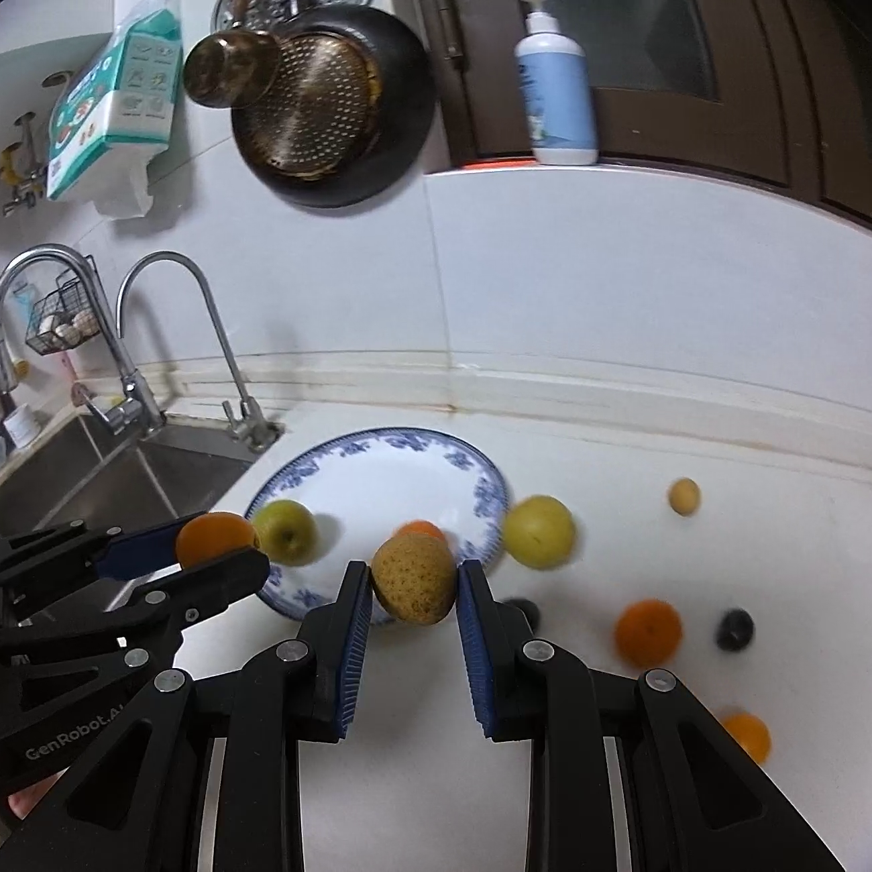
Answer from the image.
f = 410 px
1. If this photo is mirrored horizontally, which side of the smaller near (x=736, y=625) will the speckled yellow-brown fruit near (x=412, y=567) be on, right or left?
Right
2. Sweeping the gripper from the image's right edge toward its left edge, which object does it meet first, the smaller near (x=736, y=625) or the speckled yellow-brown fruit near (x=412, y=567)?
The smaller
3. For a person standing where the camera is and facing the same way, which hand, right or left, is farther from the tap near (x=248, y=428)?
Right
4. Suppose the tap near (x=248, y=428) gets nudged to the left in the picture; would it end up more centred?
No
